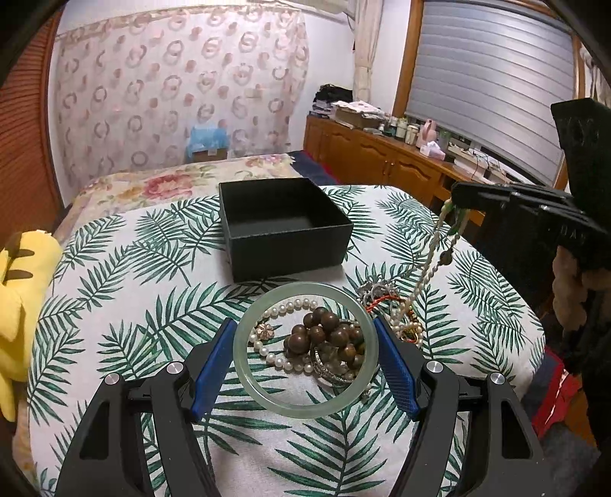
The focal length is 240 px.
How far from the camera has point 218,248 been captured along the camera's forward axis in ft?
0.89

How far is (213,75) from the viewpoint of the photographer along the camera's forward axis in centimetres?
139.2

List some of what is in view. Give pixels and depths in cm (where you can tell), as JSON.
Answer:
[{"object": "open black square box", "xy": [285, 228]}, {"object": "long pearl strand", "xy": [432, 260]}, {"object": "pale green jade bangle", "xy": [304, 350]}, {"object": "palm-leaf tablecloth", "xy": [115, 306], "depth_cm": 18.0}]

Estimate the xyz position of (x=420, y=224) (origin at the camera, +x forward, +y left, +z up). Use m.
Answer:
(0.392, -0.212, 0.065)

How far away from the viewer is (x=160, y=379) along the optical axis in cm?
6.2

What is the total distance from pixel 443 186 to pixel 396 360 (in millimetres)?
1404

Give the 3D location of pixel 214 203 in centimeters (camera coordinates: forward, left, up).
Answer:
(34.4, 14.3, 9.0)

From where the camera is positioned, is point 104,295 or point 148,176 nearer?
point 104,295

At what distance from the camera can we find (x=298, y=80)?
5.687ft

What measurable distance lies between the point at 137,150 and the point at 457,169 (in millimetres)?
2433

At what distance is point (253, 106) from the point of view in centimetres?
174.3

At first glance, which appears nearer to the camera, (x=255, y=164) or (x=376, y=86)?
(x=255, y=164)

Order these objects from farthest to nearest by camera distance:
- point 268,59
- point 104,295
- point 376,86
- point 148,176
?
1. point 376,86
2. point 268,59
3. point 148,176
4. point 104,295

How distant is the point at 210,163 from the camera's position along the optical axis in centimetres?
123.0

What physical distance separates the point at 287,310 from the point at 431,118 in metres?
1.99

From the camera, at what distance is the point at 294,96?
1839 millimetres

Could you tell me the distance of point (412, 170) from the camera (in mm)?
1294

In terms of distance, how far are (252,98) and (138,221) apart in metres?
1.97
